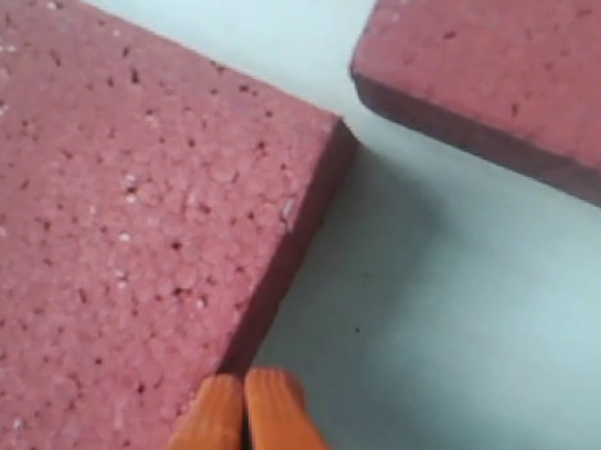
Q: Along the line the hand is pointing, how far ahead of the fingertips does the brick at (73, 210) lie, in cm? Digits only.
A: 1.5
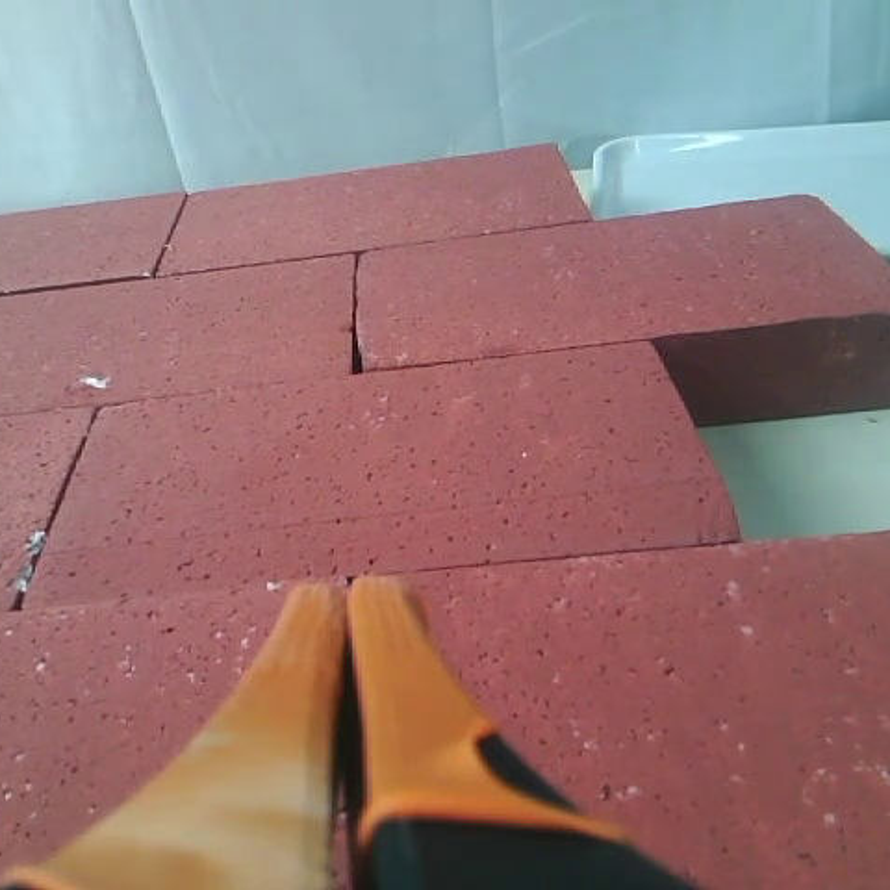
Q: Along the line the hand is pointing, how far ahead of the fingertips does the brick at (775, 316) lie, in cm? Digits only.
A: 26.8
